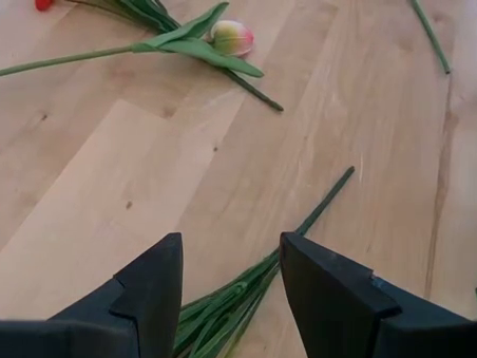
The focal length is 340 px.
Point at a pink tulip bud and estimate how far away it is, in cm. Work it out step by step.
Location: (231, 37)
Opposite edges: (210, 34), (253, 42)
Size in the image = sqrt((253 - 210)**2 + (42 - 34)**2) = 44 px
Actual size ~ 4.1 cm
Distance from the camera = focal length * actual size / size in the image = 340 * 4.1 / 44 = 31.7 cm
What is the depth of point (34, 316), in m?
0.209
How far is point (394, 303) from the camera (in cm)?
6.2
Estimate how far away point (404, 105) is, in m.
0.341
